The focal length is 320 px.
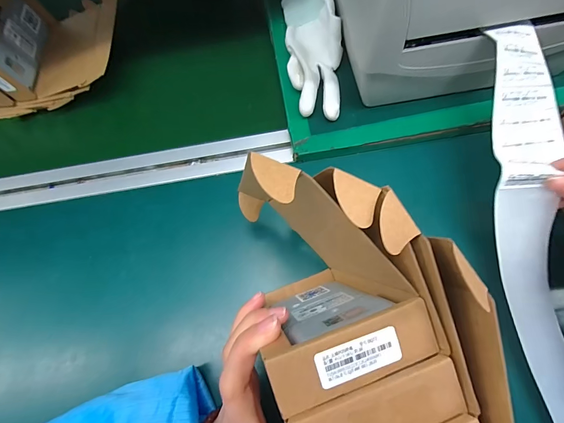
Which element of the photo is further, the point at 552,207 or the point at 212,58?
the point at 212,58

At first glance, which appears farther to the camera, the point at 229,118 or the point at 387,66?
the point at 229,118

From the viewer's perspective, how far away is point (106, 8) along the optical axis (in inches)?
15.07

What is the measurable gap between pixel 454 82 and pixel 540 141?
3.84 inches

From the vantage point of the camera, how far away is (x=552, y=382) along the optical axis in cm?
24.6

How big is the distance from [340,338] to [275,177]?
3.05 inches

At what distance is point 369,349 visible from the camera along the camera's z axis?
147mm

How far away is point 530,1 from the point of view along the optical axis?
24.4 centimetres

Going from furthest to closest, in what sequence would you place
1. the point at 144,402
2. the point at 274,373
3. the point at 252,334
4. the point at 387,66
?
the point at 387,66 > the point at 144,402 > the point at 252,334 > the point at 274,373

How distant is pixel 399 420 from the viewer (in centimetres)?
14.3

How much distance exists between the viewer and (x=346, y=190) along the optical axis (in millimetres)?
146

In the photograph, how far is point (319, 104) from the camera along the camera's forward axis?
33.3 cm

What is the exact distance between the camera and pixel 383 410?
14.2cm

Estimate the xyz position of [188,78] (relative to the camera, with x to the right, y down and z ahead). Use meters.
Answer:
(-0.176, -0.250, 0.593)

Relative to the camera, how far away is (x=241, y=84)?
0.665m

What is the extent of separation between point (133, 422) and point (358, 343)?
171mm

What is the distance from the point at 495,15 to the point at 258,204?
23.4 cm

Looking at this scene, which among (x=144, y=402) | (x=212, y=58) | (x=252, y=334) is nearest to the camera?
(x=252, y=334)

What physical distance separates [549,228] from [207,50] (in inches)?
23.35

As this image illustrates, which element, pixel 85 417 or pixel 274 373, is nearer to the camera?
pixel 274 373

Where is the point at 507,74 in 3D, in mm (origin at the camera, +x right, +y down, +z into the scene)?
(168, -103, 247)

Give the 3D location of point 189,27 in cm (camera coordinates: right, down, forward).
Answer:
(-16.9, -33.5, 57.4)

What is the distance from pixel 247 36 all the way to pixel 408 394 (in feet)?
2.224
